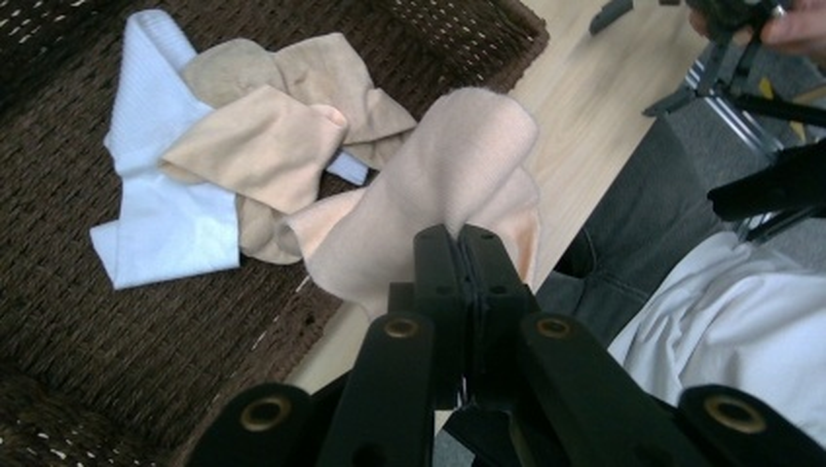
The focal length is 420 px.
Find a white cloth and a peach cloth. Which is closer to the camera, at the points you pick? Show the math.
White cloth: at (170, 240), depth: about 29.8 cm
Peach cloth: at (454, 181), depth: about 13.1 cm
Depths: 13.1 < 29.8
Closer to the camera: peach cloth
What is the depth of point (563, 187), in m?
0.405
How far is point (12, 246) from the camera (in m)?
0.282
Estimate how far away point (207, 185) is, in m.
0.302
